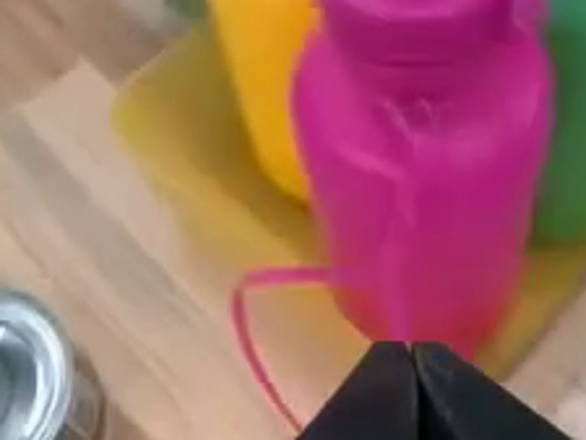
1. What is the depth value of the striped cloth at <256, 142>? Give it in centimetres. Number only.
striped cloth not visible
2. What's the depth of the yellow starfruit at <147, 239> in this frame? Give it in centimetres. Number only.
can't see any yellow starfruit
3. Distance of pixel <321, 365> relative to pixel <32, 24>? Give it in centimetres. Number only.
24.8
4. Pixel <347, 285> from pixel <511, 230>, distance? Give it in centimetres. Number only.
5.3
